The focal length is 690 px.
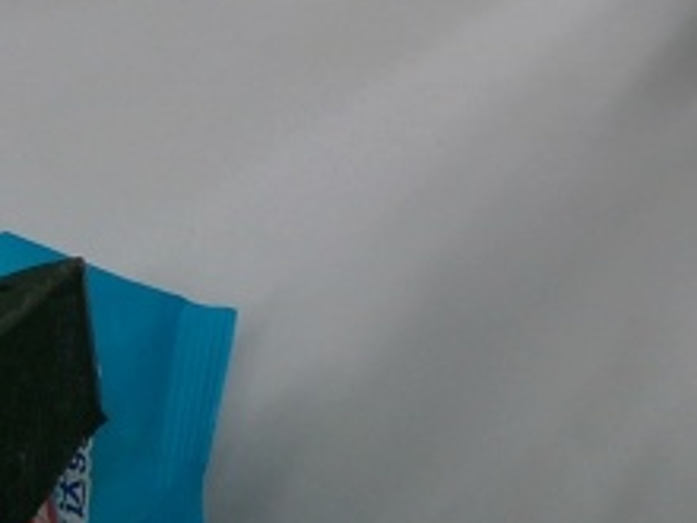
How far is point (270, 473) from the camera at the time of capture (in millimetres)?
157

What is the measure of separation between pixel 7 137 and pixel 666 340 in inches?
8.12

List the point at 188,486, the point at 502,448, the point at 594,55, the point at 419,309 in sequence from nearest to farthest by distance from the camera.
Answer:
the point at 188,486 < the point at 502,448 < the point at 419,309 < the point at 594,55

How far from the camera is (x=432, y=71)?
0.229 metres

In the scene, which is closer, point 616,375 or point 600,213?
point 616,375

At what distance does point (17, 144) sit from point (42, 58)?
42mm

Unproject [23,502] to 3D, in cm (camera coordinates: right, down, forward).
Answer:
(-3.5, 2.6, 7.7)

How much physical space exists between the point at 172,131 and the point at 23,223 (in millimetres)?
52

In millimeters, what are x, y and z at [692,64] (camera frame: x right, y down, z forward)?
(114, -65, 222)

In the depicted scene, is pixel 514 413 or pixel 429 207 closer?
pixel 514 413

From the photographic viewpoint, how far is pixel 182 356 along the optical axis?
0.465 ft

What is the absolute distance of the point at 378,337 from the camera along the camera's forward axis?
0.174 metres

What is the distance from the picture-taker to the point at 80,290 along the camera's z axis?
3.46 inches

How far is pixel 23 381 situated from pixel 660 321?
0.484 ft

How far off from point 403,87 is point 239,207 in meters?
0.070

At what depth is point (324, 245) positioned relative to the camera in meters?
0.191

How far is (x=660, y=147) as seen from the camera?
0.667ft

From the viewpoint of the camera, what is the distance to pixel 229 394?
168 mm

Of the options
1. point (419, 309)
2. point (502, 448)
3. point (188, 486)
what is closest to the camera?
point (188, 486)

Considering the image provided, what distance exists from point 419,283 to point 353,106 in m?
0.071

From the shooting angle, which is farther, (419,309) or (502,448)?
(419,309)

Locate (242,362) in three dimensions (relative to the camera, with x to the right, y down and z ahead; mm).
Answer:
(-26, 25, 173)

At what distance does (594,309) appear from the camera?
0.174 meters
